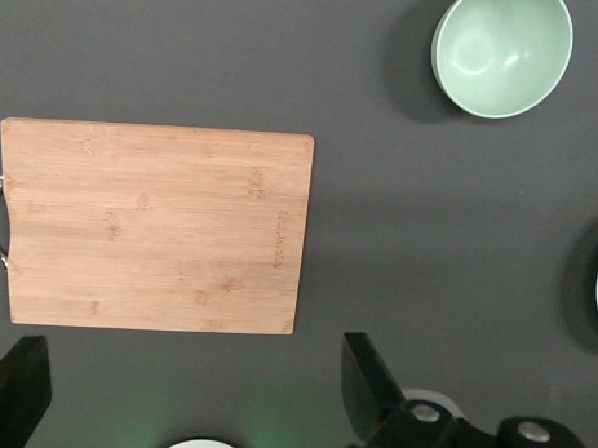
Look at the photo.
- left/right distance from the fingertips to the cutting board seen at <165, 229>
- 6.0 cm to the left
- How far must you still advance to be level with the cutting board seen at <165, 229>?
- 38.9 cm
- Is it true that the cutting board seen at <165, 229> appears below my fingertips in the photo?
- no
